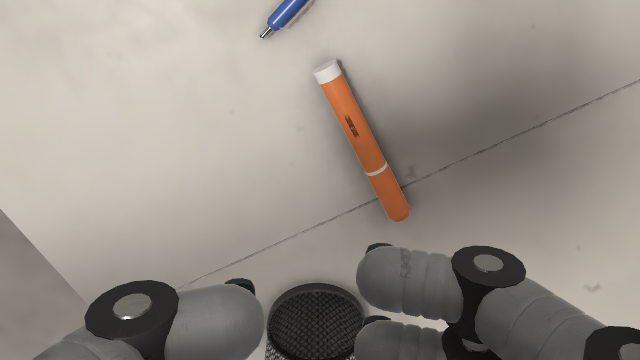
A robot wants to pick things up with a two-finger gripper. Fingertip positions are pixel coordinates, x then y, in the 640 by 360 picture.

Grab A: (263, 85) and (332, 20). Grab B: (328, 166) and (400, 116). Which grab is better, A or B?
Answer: B

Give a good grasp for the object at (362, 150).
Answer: [[339, 155], [390, 131]]

